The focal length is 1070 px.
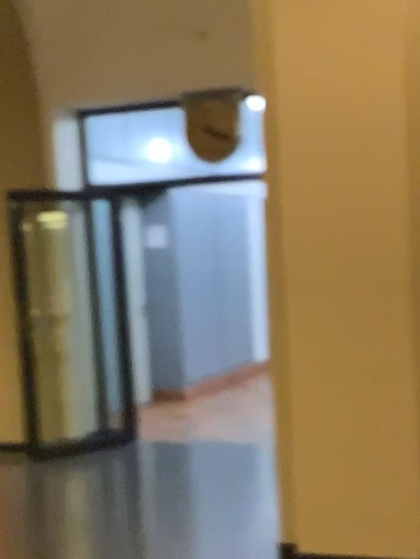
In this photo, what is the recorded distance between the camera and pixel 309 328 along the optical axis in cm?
466

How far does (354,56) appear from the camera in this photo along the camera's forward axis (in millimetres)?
4572

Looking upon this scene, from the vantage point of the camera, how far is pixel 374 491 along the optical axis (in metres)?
4.69

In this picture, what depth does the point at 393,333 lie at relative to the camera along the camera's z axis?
184 inches

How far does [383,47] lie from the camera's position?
4564 millimetres

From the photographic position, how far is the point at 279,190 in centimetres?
472

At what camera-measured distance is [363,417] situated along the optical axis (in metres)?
4.68
